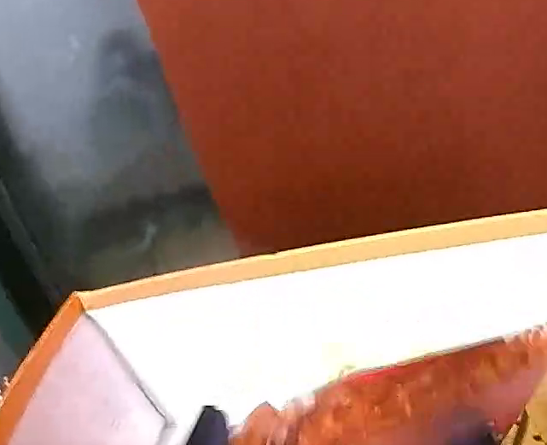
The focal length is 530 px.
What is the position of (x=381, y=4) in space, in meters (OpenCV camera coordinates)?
(0.046, -0.100, 0.222)

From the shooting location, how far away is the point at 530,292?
22.4 centimetres

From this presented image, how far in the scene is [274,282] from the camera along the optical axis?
0.833 ft

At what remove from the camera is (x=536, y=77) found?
0.221m

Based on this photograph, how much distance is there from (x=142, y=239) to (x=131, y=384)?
310 mm

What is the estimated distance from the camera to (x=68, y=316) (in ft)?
0.918

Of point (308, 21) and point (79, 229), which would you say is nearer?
point (308, 21)

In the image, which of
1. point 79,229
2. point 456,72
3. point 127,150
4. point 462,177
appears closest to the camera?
point 456,72

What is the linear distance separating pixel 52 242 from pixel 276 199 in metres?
0.457

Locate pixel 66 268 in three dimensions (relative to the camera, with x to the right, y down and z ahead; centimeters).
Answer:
(-27.8, 5.5, 66.5)

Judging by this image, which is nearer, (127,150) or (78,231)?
(127,150)

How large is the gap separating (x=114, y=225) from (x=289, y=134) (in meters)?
0.392

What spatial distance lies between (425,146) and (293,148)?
68mm

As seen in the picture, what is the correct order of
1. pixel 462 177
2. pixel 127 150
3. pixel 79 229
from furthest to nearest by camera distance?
1. pixel 79 229
2. pixel 127 150
3. pixel 462 177

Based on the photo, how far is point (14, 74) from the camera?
0.527m

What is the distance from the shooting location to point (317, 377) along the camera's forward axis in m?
0.279

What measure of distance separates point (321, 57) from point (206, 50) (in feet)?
0.189

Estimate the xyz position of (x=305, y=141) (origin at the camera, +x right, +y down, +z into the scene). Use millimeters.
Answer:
(16, -42, 272)

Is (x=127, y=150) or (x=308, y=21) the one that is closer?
(x=308, y=21)

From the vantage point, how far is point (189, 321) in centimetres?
27.9

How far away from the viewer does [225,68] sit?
25.8 cm

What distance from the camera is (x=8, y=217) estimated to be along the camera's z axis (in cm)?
60.8

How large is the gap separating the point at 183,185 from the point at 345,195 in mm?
301
